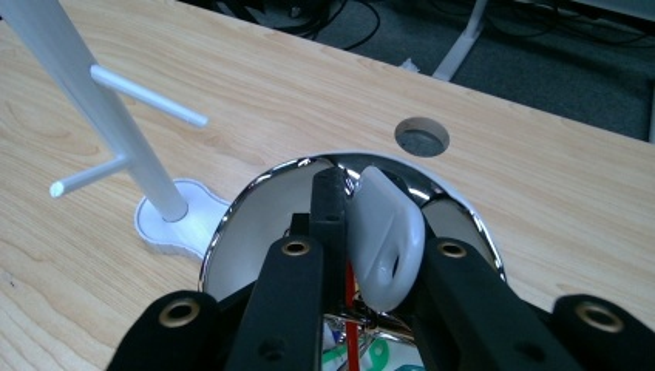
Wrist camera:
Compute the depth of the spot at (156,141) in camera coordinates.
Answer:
About 0.31 m
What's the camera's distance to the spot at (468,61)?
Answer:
About 1.36 m
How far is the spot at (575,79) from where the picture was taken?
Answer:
About 1.28 m
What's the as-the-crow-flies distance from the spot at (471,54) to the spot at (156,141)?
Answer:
About 1.40 m
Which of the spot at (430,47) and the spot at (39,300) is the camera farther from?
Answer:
The spot at (430,47)
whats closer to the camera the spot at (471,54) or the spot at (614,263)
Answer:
The spot at (614,263)
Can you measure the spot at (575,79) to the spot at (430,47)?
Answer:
About 0.57 m
